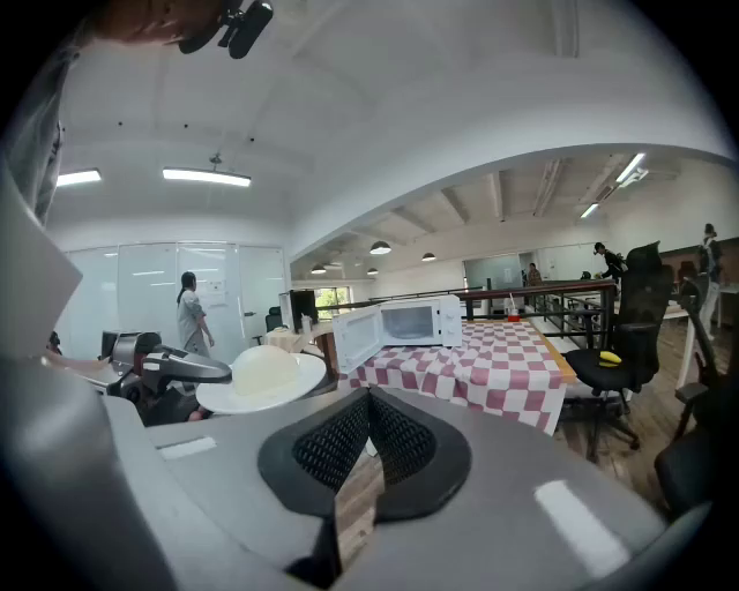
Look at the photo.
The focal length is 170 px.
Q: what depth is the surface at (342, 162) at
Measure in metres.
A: 2.37
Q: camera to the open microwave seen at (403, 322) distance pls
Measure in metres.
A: 0.99
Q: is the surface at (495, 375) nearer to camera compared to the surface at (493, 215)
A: yes
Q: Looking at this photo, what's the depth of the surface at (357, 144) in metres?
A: 2.14
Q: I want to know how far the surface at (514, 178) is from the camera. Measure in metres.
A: 2.86
